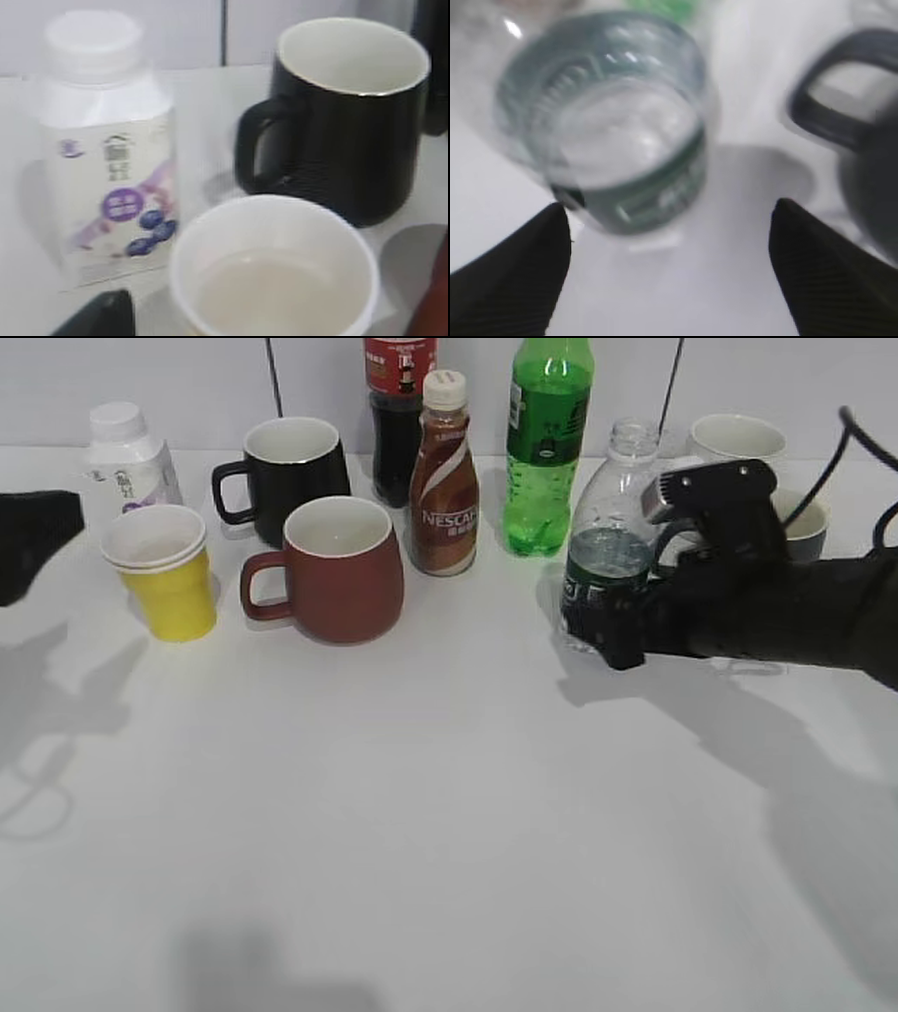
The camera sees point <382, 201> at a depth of 36 cm.
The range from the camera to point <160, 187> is 31 cm.
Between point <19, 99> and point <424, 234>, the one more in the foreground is point <424, 234>.
